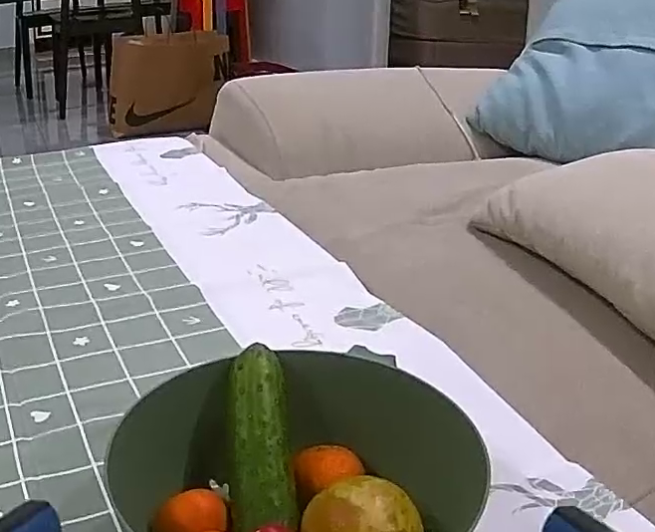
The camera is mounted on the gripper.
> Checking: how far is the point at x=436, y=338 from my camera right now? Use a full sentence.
The point at x=436, y=338 sits 635mm from the camera.
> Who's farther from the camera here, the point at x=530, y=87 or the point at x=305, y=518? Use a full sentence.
Of the two, the point at x=530, y=87 and the point at x=305, y=518, the farther is the point at x=530, y=87.
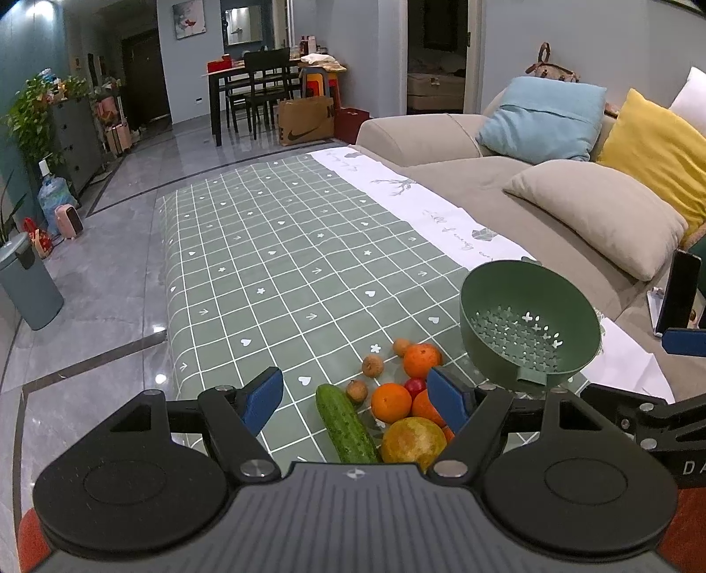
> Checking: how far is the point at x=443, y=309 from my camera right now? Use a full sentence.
The point at x=443, y=309 sits 471mm from the camera.
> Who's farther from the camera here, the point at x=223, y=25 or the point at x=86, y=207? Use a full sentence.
Of the two, the point at x=223, y=25 and the point at x=86, y=207, the farther is the point at x=223, y=25.
